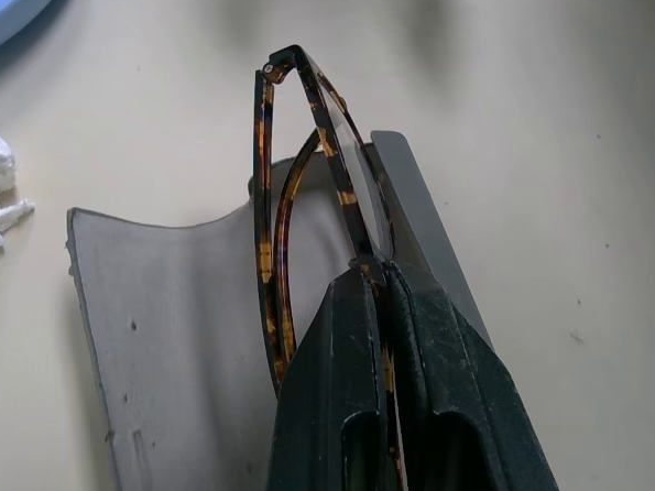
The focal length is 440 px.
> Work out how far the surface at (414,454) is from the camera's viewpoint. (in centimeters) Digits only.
6.2
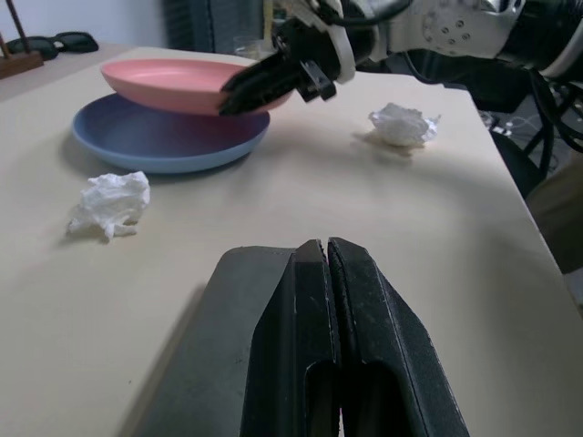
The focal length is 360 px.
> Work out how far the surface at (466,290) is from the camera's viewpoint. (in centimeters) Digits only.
23.2
